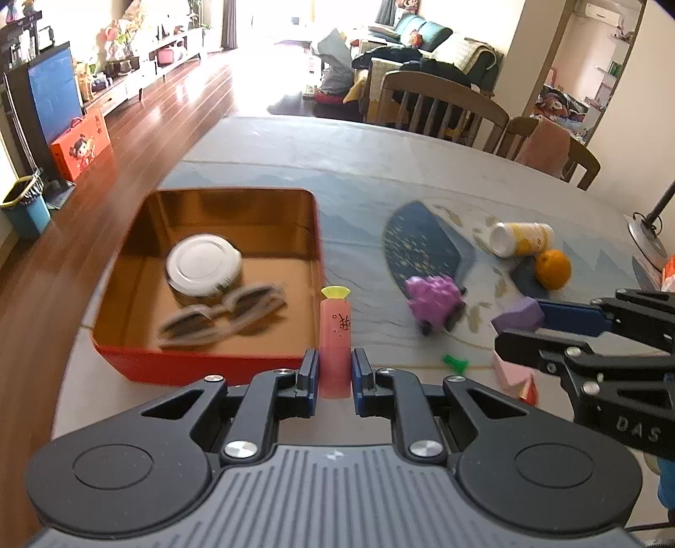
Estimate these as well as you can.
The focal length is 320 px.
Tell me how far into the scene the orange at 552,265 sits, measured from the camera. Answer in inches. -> Close to 13.1 in.
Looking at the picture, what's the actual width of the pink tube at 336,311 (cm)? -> 1.4 cm or so.
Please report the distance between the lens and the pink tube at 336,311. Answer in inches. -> About 6.0 in from the camera.
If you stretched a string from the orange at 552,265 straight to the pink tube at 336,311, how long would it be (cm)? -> ~33.2 cm
